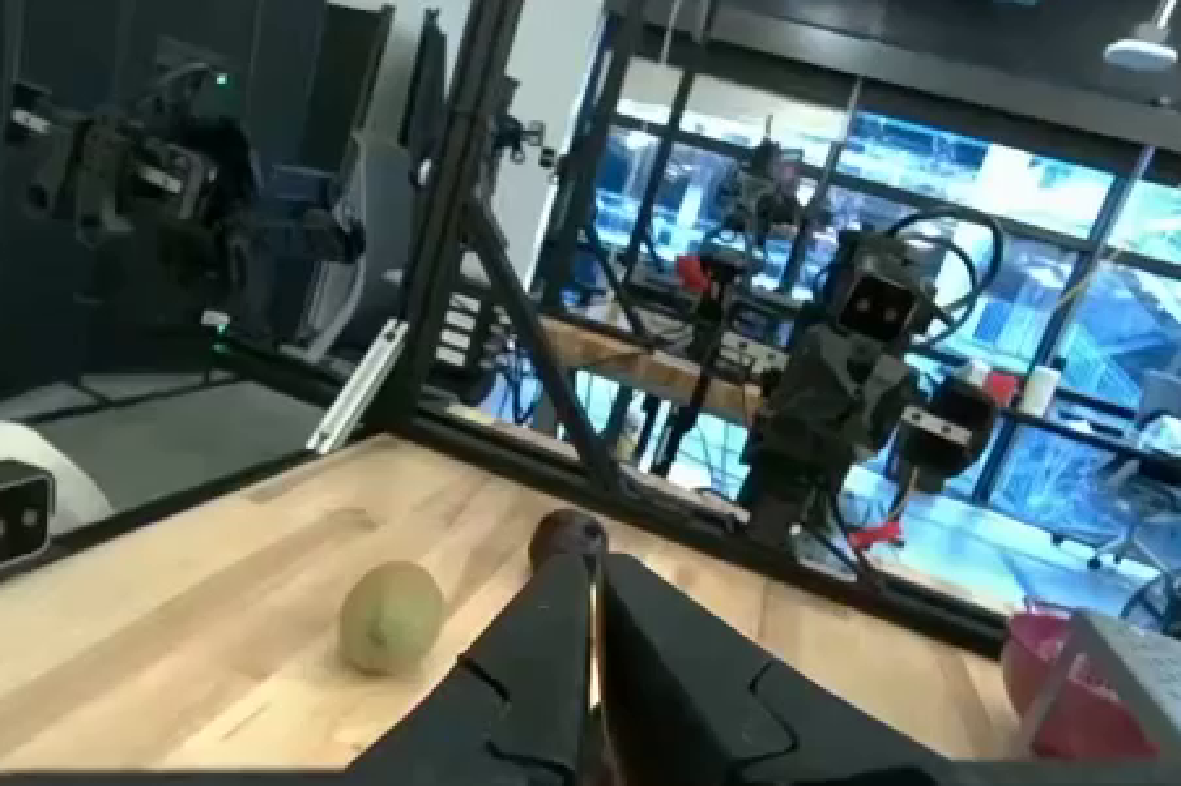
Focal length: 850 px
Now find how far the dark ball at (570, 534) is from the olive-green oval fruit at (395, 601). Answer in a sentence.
They're about 19.9 centimeters apart.

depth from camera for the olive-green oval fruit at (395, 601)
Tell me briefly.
Roughly 42.7 centimeters.

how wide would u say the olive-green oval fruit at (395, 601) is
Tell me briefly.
roughly 5.3 centimeters

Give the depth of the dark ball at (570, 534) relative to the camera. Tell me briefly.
Maybe 60.0 centimeters.

